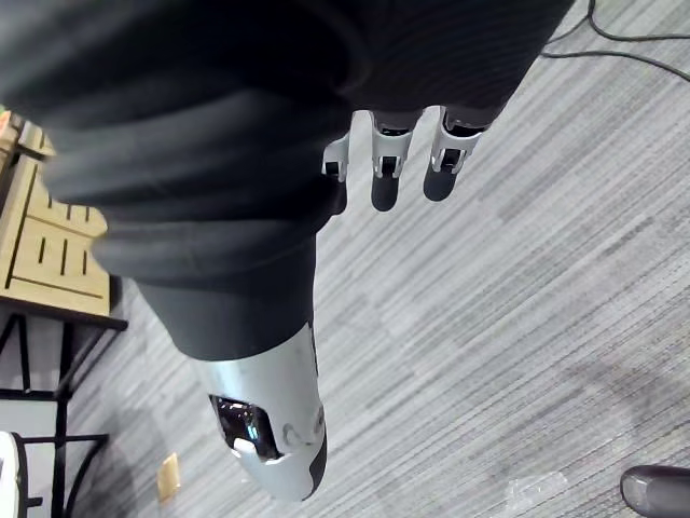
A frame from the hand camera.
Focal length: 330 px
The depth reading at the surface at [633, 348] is 53.6 centimeters.
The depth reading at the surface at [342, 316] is 89.9 centimeters.
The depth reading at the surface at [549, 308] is 62.3 centimeters.
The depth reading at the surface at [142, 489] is 114.6 centimeters.
